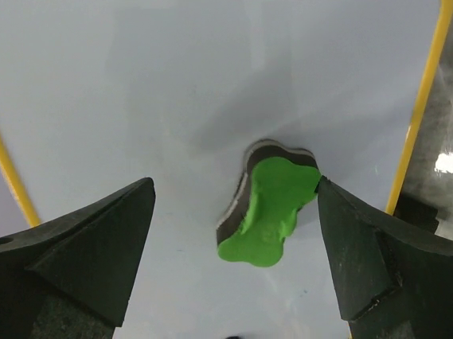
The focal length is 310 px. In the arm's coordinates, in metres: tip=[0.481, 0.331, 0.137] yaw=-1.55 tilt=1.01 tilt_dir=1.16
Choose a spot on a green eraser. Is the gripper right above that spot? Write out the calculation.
Green eraser: at (281, 176)
Where the gripper would land: (251, 178)
Gap right in the image: about 0.010 m
Gap up in the image: about 0.003 m
Image right, in the arm's axes = (cos(yaw), sin(yaw)) = (cos(-1.55), sin(-1.55)) = (0.021, -1.000)
Image up, in the arm's axes = (-sin(yaw), cos(yaw)) = (1.000, 0.021)
Move = gap right * image right + gap up * image up = 0.010 * (0.021, -1.000) + 0.003 * (1.000, 0.021) = (0.003, -0.010) m
Target = tip + move = (0.481, 0.331) + (0.003, -0.010) = (0.484, 0.321) m
Length of the move = sqrt(0.003^2 + (-0.010)^2) = 0.010 m
Lined up (within 0.02 m)? 0.010 < 0.02, so yes
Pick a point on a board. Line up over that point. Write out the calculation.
Board: at (126, 74)
Where the gripper would land: (251, 178)
Gap right in the image: about -0.037 m
Gap up in the image: about 0.050 m
Image right, in the arm's axes = (cos(yaw), sin(yaw)) = (cos(-1.55), sin(-1.55)) = (0.021, -1.000)
Image up, in the arm's axes = (-sin(yaw), cos(yaw)) = (1.000, 0.021)
Move = gap right * image right + gap up * image up = -0.037 * (0.021, -1.000) + 0.050 * (1.000, 0.021) = (0.049, 0.038) m
Target = tip + move = (0.481, 0.331) + (0.049, 0.038) = (0.530, 0.369) m
Length of the move = sqrt(0.049^2 + 0.038^2) = 0.062 m
Lined up before moving (within 0.02 m)? 0.062 >= 0.02, so no
